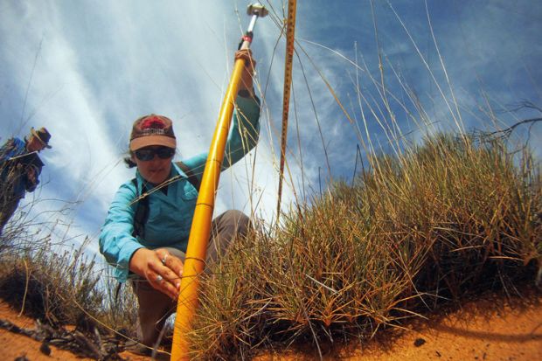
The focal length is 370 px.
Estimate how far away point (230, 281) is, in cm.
82.7
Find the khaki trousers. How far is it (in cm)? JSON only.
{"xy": [162, 301], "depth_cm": 126.3}
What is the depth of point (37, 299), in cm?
169.1
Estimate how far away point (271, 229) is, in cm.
92.8
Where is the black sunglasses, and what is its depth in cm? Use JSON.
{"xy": [154, 151], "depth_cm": 134.8}
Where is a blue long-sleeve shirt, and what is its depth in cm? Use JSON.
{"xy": [170, 201], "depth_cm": 132.2}
